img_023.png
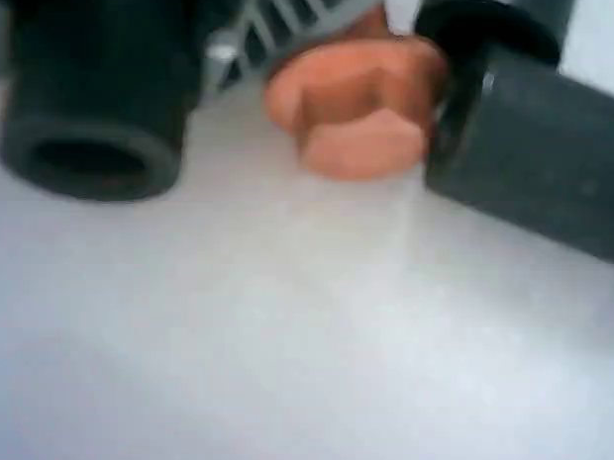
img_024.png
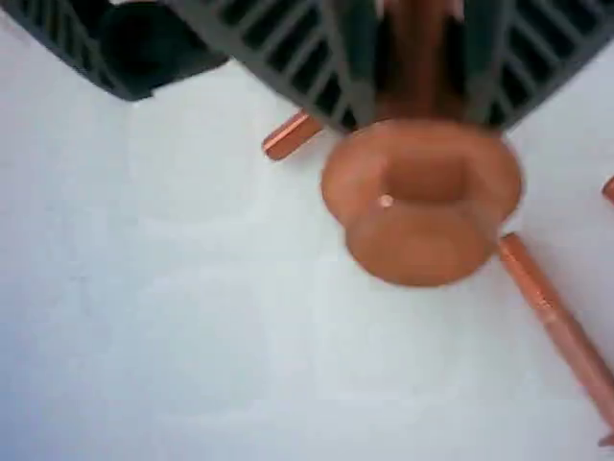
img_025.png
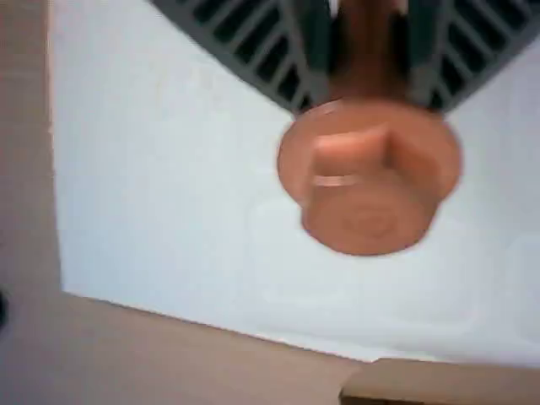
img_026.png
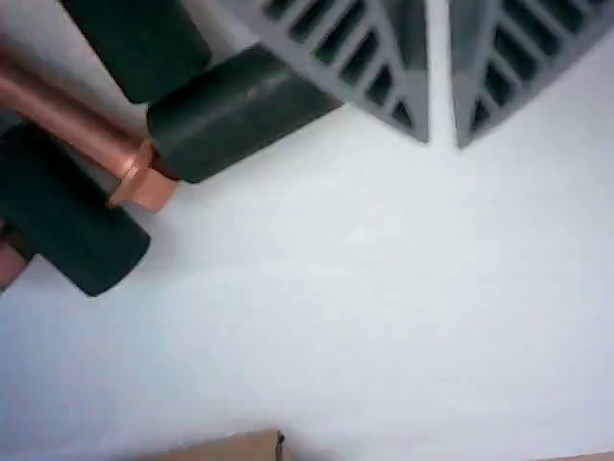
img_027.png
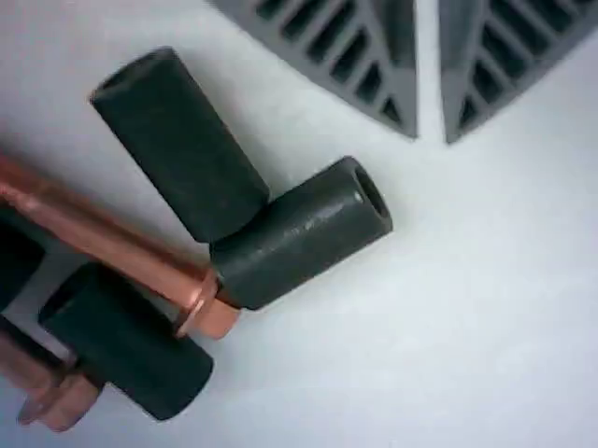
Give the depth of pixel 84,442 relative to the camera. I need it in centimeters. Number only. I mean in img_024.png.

26.8

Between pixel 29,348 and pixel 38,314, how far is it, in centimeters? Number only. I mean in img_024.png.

2.0

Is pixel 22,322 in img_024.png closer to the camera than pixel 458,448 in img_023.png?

No.

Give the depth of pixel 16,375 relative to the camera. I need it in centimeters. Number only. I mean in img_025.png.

26.3

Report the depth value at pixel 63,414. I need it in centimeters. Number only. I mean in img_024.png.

26.4

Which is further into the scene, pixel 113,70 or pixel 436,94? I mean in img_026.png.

pixel 436,94

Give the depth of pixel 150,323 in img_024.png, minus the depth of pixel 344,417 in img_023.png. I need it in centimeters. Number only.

11.8

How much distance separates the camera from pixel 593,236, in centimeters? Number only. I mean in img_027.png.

16.7

